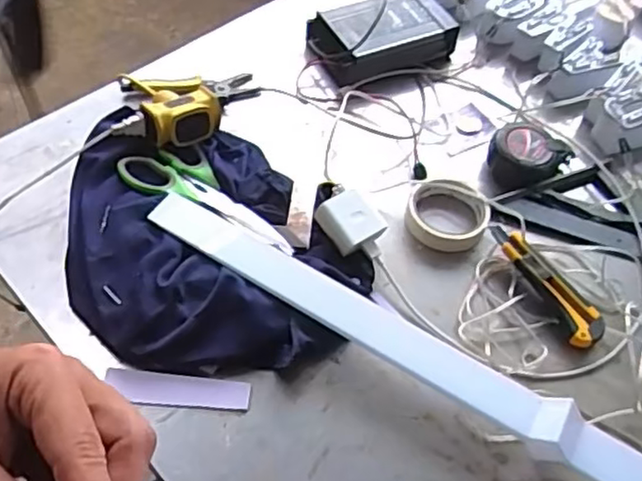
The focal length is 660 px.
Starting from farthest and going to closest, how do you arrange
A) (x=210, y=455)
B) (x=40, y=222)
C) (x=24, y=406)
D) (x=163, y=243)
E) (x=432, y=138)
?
(x=432, y=138), (x=40, y=222), (x=163, y=243), (x=210, y=455), (x=24, y=406)

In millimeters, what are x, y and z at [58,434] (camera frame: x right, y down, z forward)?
(-99, 73, 246)

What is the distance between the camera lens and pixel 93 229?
698mm

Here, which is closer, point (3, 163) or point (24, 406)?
point (24, 406)

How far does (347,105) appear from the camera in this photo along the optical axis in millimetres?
866

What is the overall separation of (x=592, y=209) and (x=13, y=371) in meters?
0.679

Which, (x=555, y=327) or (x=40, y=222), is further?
(x=40, y=222)

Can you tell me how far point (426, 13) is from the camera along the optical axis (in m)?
0.927

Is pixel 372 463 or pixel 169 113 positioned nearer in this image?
pixel 372 463

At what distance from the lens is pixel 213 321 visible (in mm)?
632

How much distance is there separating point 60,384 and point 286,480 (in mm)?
372

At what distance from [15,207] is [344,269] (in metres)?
0.370

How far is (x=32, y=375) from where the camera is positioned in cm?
25.7

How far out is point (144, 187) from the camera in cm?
72.8

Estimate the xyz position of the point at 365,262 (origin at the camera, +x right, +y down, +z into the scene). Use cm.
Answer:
(4.6, 2.3, 68.9)

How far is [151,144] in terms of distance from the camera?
0.765m

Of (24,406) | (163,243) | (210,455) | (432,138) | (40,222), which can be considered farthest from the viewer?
(432,138)

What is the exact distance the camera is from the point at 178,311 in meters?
0.627

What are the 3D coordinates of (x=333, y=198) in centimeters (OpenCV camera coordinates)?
(1.3, -4.5, 69.7)

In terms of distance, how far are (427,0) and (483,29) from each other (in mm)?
91

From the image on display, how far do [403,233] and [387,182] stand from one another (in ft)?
0.362

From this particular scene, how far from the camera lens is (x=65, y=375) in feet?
0.858

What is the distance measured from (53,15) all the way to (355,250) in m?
2.029
